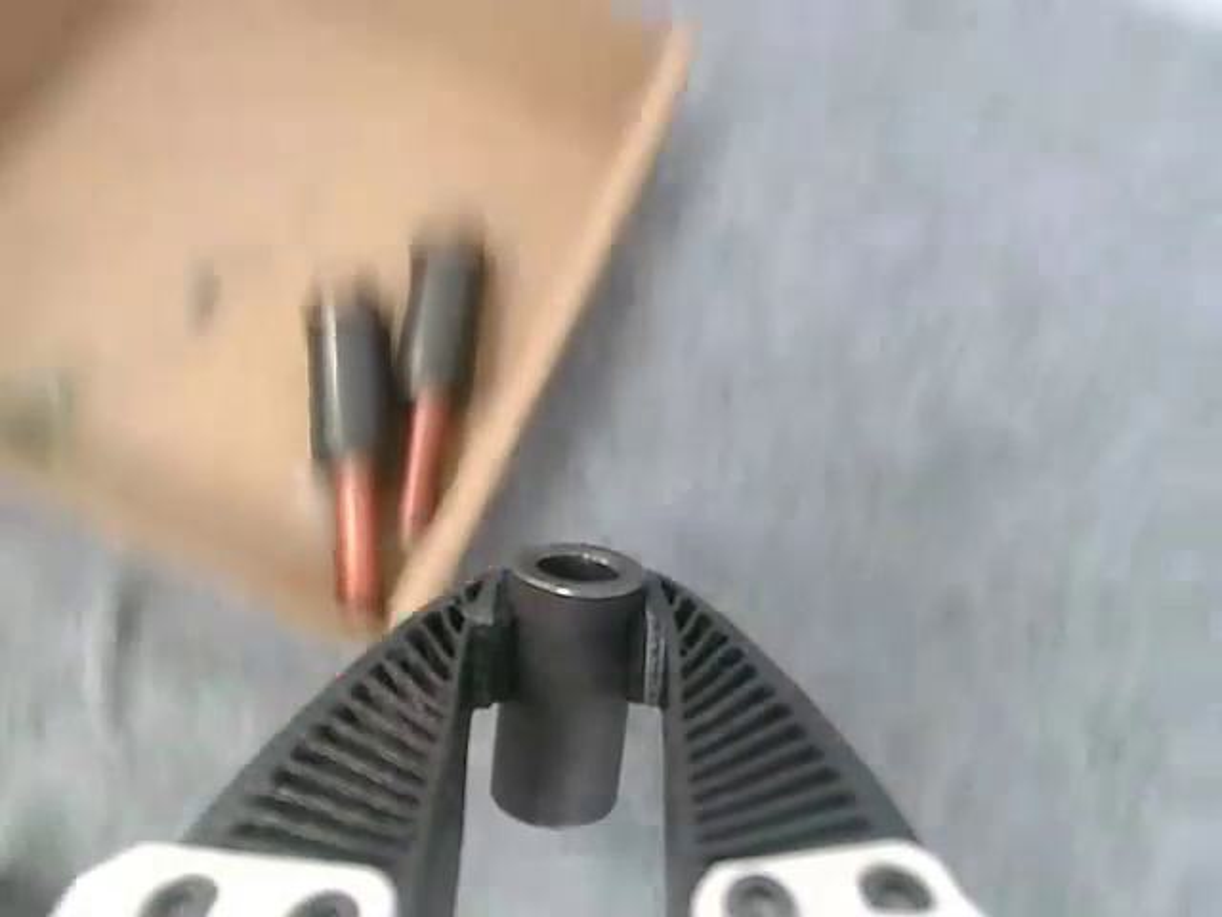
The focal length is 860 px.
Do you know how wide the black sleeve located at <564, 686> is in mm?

Probably around 17 millimetres.

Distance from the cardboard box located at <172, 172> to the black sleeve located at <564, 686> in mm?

It's about 201 millimetres.

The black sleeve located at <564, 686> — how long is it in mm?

around 38 millimetres

